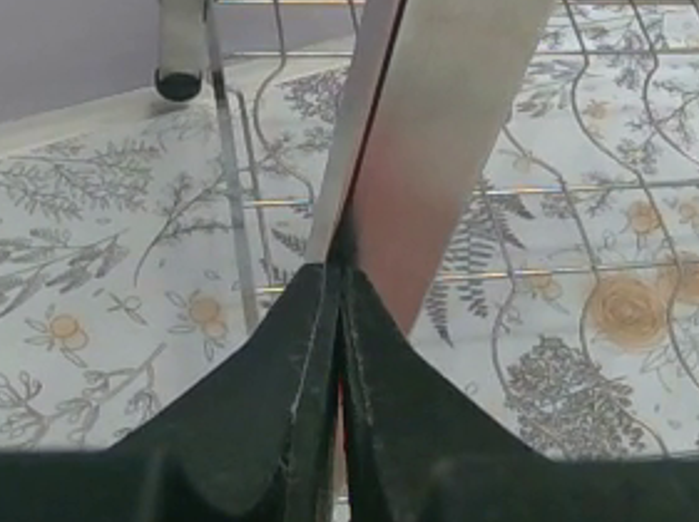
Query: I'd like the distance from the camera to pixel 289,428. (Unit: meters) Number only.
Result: 0.086
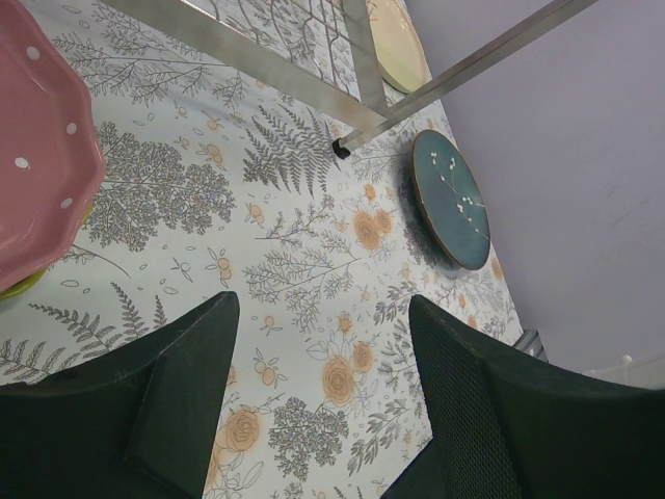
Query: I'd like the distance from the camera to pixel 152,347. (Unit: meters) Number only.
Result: 0.092
